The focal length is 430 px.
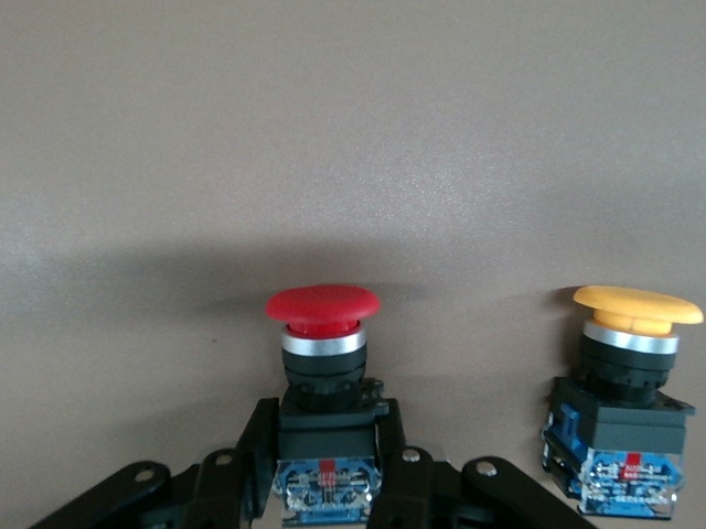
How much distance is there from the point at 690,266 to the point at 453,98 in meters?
0.116

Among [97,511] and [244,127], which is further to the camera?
[244,127]

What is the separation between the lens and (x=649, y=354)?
5.59 inches

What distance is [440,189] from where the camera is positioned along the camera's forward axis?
163 millimetres

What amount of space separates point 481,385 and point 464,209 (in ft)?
0.227

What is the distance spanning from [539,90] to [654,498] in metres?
0.151

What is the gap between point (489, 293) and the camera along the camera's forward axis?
6.54 inches

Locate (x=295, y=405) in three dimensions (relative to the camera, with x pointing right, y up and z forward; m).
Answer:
(-0.020, -0.046, 0.141)

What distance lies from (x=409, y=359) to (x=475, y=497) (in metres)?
0.067

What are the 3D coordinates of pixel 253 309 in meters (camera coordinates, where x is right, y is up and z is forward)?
(-0.039, -0.017, 0.164)

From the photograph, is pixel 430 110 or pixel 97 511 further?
pixel 430 110

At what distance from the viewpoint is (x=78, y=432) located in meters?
0.164

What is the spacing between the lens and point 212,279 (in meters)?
0.163

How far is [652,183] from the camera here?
0.166 meters

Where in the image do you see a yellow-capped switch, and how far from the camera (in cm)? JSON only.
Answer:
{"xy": [623, 402], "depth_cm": 14.5}

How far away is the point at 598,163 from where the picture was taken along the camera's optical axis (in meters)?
0.164

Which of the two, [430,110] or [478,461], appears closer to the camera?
[478,461]

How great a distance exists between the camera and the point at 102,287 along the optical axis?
0.161 meters
